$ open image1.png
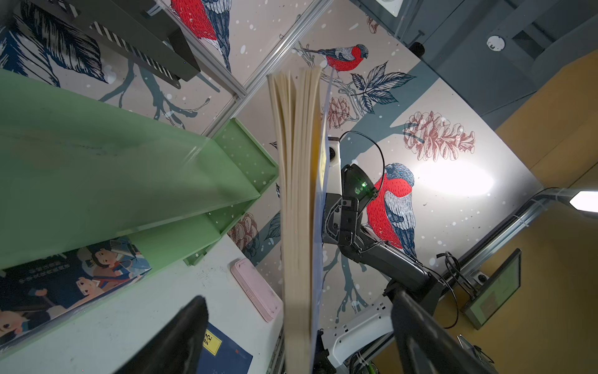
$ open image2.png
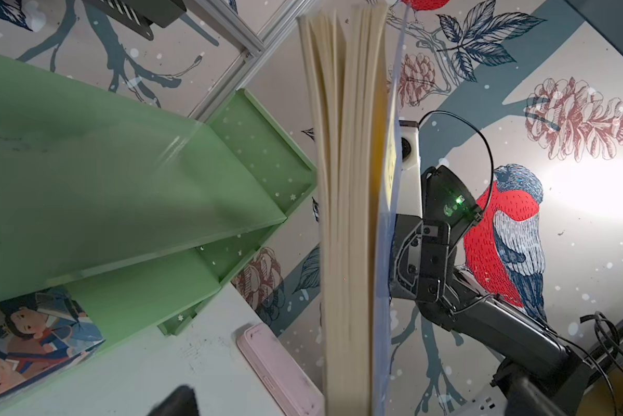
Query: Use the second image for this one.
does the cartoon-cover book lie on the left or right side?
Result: left
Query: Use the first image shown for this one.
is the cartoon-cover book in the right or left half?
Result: left
